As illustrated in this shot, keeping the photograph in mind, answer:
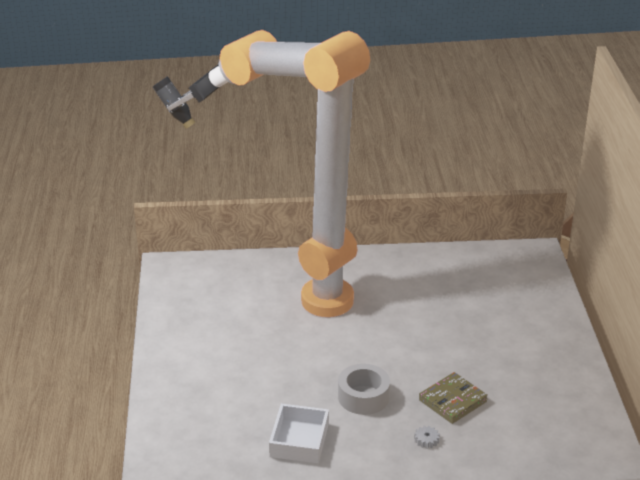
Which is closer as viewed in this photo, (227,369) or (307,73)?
(307,73)

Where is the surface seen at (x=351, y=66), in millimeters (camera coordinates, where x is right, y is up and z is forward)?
(65, 358, 2544)

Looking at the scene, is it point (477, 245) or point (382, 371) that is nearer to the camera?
point (382, 371)

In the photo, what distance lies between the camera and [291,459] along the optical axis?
2515mm

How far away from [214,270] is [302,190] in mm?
1568

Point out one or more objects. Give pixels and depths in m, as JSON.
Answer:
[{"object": "tray", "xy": [299, 433], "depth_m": 2.575}, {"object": "box", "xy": [453, 397], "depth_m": 2.640}]

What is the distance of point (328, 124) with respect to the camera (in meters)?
2.63

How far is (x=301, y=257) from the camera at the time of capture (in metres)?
2.86

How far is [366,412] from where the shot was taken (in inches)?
103.30

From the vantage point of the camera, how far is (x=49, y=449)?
136.32 inches

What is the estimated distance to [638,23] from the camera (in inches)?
225.62

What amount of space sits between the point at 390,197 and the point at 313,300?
36.3 cm

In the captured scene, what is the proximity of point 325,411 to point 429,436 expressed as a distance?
0.728ft

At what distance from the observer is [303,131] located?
4959mm

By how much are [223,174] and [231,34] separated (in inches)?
40.81

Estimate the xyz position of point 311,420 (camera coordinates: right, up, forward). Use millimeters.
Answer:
(-18, -381, 2600)

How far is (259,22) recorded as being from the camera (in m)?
5.47

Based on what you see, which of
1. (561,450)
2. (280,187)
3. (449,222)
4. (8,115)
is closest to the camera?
(561,450)
